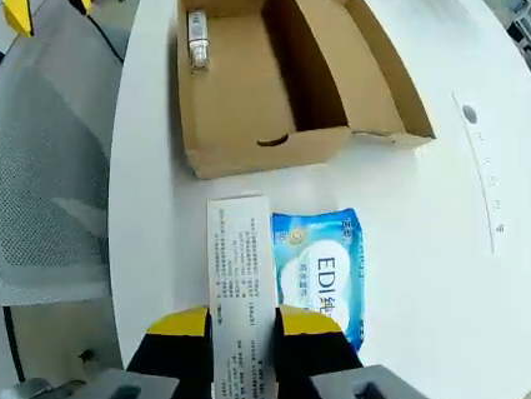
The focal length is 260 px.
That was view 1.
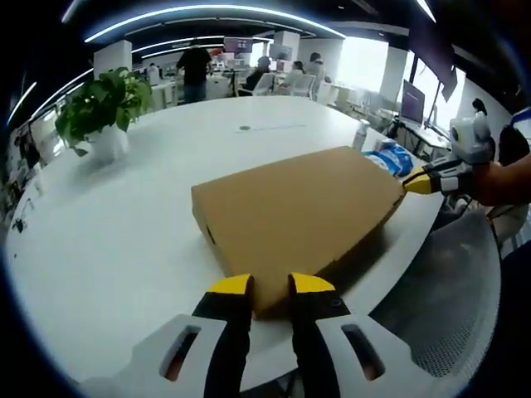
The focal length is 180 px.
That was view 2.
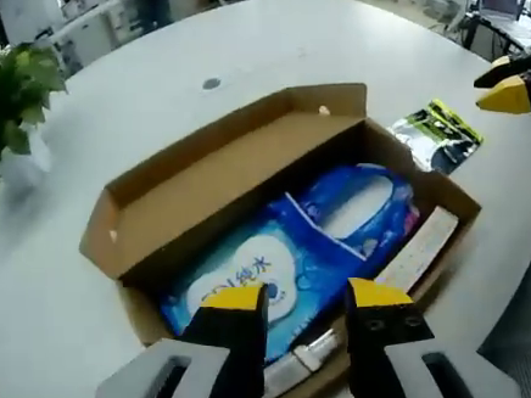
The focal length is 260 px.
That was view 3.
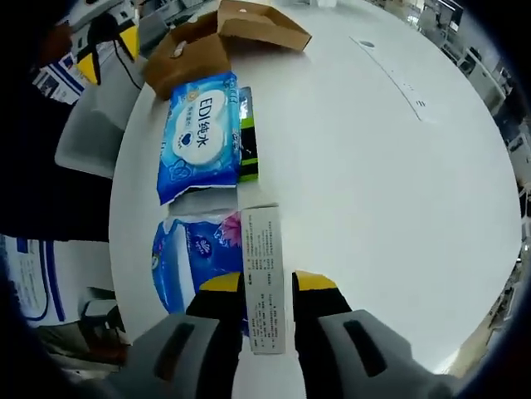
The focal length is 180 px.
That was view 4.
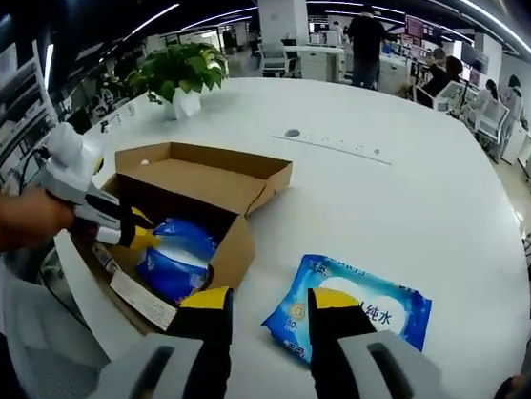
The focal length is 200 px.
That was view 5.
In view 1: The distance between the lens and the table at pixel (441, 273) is 300 mm.
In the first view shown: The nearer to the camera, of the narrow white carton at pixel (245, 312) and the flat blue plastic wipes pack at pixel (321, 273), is the narrow white carton.
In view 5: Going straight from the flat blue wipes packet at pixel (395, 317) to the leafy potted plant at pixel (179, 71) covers 783 mm.
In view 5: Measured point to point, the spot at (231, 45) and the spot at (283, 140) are 6120 mm apart.
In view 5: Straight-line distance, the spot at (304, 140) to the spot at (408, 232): 312 mm.
